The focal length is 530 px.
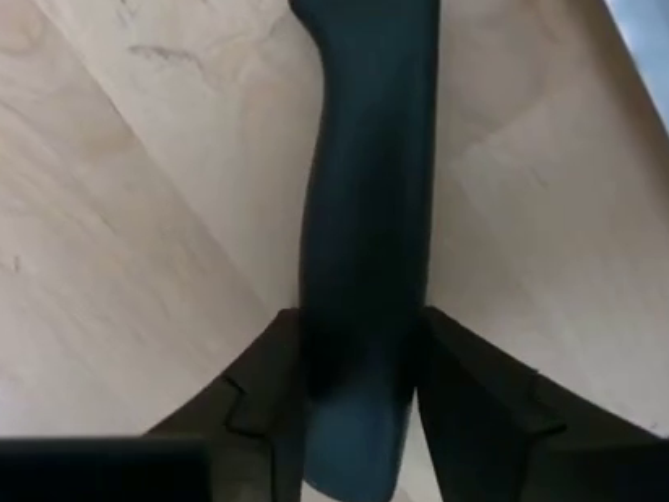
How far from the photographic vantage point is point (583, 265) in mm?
85

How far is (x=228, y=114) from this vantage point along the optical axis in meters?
0.078

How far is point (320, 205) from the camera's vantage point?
0.081 meters

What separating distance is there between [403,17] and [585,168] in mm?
35

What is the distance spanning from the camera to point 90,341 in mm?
94

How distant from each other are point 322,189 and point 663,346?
0.207ft

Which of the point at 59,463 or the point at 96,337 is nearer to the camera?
the point at 59,463

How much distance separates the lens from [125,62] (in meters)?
0.075

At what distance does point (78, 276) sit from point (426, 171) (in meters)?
0.062

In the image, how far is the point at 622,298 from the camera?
0.285 feet

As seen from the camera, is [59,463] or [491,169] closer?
[59,463]

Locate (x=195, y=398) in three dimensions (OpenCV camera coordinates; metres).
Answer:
(-0.018, 0.019, 0.066)

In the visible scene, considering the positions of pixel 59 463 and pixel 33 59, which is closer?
pixel 59 463

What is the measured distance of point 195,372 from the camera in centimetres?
9.6

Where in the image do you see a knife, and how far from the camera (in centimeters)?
(364, 238), 8.2 centimeters

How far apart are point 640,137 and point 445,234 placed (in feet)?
0.102

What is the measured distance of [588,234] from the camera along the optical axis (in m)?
0.083

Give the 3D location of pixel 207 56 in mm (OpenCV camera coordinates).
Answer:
(-19, -29, 75)
